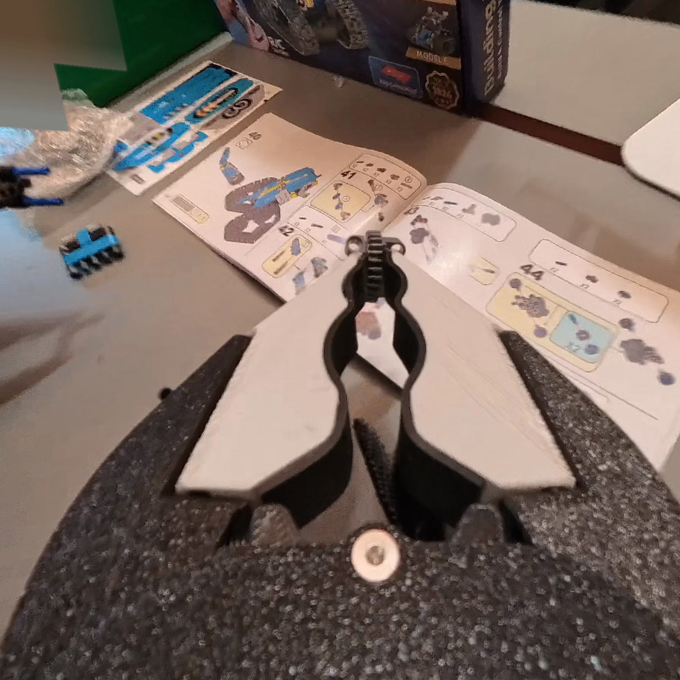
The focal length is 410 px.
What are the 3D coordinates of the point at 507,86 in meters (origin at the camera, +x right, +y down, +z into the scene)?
(0.138, -0.208, 0.297)

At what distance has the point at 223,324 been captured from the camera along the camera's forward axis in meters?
0.260

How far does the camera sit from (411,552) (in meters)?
0.054

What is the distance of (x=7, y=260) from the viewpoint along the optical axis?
1.135 ft

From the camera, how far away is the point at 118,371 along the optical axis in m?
0.264

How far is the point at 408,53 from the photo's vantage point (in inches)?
10.94

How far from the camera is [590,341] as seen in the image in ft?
0.623

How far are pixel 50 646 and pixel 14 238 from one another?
0.402m

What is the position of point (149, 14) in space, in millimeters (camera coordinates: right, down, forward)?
(-194, -338, 406)

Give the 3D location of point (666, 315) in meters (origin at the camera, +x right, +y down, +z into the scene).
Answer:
(0.163, -0.013, 0.185)

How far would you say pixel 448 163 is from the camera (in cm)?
27.4

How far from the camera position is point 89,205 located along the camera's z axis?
0.354m

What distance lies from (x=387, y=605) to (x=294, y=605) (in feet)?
0.035

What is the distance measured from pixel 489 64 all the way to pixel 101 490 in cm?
33.3

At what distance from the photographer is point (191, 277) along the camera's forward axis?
0.937 ft

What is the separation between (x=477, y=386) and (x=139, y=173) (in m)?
0.378

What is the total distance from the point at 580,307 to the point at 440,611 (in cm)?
19.4
